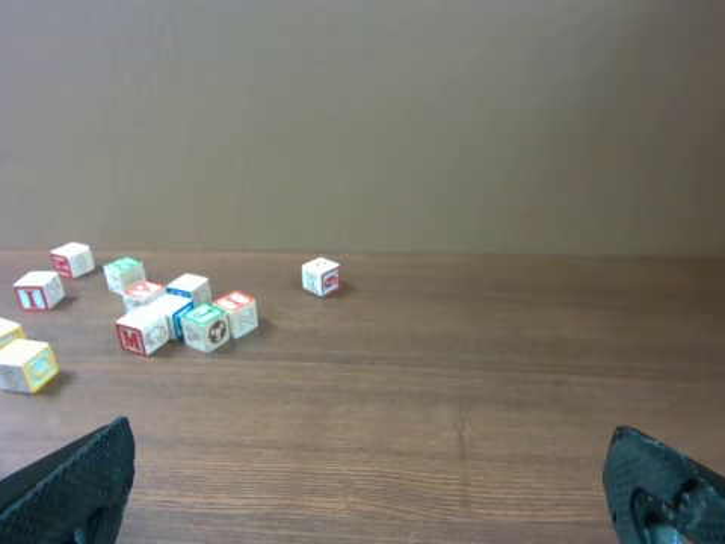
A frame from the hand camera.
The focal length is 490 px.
The true width of the green-sided wooden cube located at (204, 319) is 0.04 meters.
The distance between the lens and the green-sided wooden cube located at (204, 319) is 0.43 meters.
The z-distance from the camera to the yellow-sided cube located at (23, 364) is 0.37 meters.
